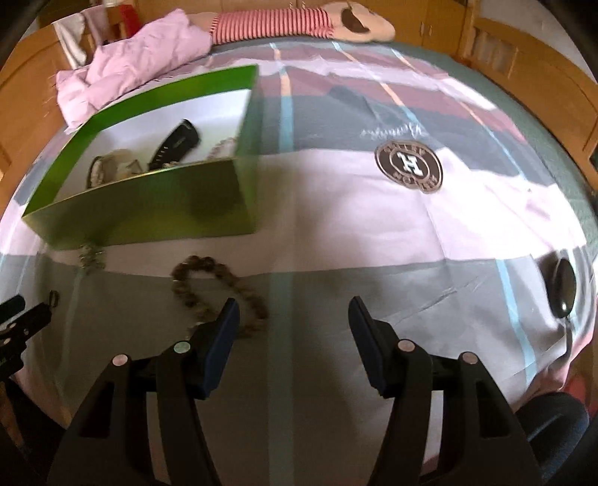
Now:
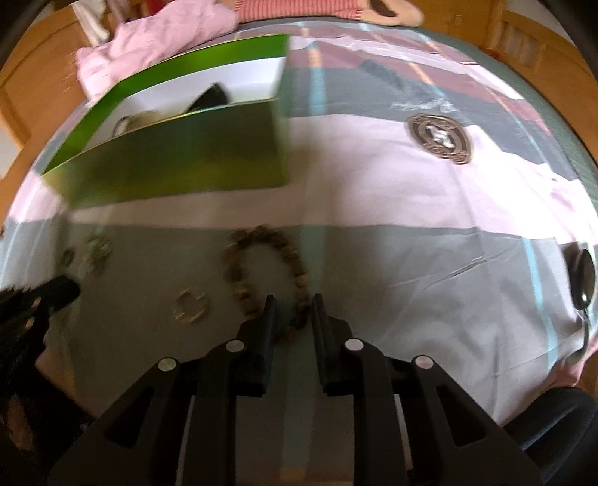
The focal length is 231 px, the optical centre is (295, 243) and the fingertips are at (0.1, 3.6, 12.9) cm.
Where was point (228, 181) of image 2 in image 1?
[199, 228]
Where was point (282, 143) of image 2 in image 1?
[247, 195]
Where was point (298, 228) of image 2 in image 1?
[266, 277]
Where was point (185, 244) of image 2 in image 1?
[162, 291]
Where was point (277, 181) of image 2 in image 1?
[246, 228]
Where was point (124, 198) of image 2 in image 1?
[102, 243]
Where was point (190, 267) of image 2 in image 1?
[169, 315]
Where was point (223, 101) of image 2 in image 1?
[194, 140]
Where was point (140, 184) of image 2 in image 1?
[116, 232]
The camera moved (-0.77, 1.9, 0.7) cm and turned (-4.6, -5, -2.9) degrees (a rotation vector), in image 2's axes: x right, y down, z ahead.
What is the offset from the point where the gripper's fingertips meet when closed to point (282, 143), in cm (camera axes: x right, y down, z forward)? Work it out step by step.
Match in image 1: (247, 195)
Lens distortion: too large to triangulate
Depth ≈ 13.7 cm
Right of the camera ≈ -0.8 cm
Down from the camera ≈ -6.4 cm
From the fingertips = (right, down, depth) - fingertips = (-0.8, -6.4, 13.7) - (0.1, 3.6, 12.9) = (-0.9, -10.0, 0.8) cm
Is that point where the fingertips would close? no
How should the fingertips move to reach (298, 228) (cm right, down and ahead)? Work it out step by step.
Match in image 1: (266, 277)
Lens distortion: small
Corrected for the turn = (266, 277) rotated by (4.6, 5, 2.9) degrees = (285, 257)
Disparity in y = 257 - 228 = 29 px
Pixels from centre = 257 - 243 = 14 px
Depth = (focal length × move down - pixels from centre × move ahead) / disparity = (231 × 1.9 - 14 × 0.7) / 29 = (438.9 - 9.8) / 29 = 429.1 / 29 = 14.8 cm
Right of the camera = (x - centre x) × depth / focal length = (298 - 295) × 14.8 / 231 = 0.2 cm
Down from the camera = (y - centre y) × depth / focal length = (228 - 243) × 14.8 / 231 = -1.0 cm
From the fingertips = (right, down, depth) - fingertips = (0.2, -1.0, 14.8) - (0.1, 3.6, 12.9) = (0.1, -4.6, 1.9) cm
Is that point where the fingertips would close? no
